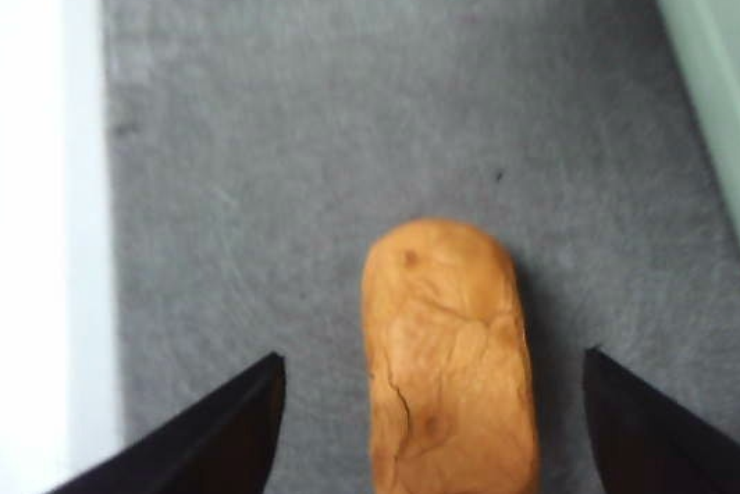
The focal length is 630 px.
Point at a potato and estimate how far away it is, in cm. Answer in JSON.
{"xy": [454, 443], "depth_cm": 16.1}
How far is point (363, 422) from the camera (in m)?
0.208
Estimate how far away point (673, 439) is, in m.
0.087
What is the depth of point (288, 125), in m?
0.241
